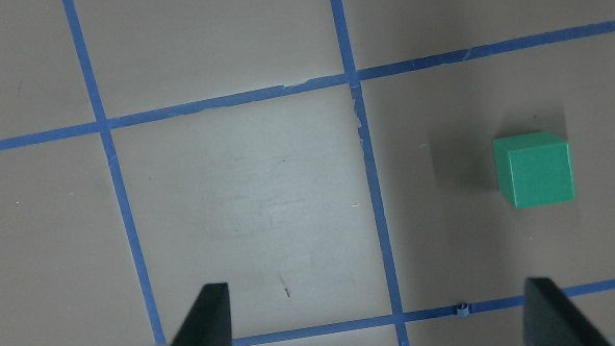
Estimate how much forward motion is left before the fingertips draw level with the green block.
Roughly 23.0 cm
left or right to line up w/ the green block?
Right
